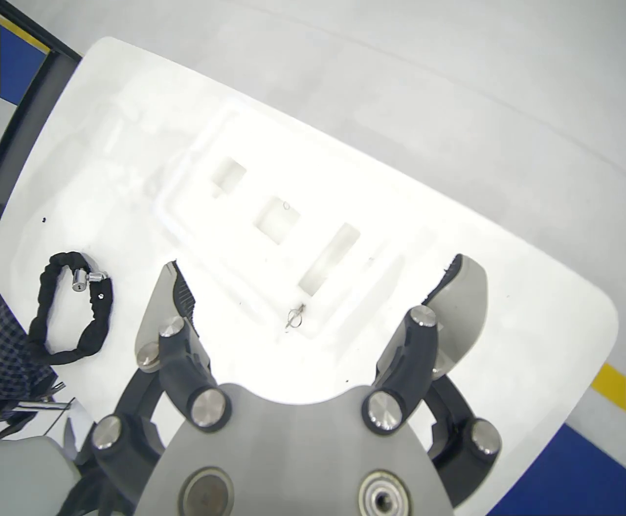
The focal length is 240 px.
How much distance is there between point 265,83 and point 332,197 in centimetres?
99.6

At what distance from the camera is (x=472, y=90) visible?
32.02 inches

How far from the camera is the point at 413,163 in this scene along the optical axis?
2.769 feet

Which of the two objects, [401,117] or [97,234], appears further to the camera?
[401,117]

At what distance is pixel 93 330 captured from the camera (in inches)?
14.23

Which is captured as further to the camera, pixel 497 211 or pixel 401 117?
pixel 401 117

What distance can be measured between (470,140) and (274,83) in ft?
2.703

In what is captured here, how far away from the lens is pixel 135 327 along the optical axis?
369 mm

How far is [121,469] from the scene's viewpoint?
58mm

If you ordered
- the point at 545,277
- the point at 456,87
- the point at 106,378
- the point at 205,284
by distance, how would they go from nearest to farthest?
the point at 545,277
the point at 205,284
the point at 106,378
the point at 456,87

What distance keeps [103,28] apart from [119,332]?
185.1cm

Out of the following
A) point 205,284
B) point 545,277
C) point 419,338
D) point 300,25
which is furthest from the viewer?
point 300,25

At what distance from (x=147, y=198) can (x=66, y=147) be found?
23.4 cm

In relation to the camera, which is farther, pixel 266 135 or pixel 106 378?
pixel 106 378

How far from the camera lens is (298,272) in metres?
0.287

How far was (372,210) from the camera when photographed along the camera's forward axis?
27.3 centimetres

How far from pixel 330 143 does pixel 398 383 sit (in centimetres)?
28.6

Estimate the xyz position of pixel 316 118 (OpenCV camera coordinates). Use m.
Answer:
(0.045, -0.526, 0.943)

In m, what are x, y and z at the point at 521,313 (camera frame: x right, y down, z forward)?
(0.254, 0.077, 0.256)

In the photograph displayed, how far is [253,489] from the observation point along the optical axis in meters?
0.045

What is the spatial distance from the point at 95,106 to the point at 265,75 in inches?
31.90

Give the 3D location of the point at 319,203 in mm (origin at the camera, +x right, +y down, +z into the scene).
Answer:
(17, -55, 289)

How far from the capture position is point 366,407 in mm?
57
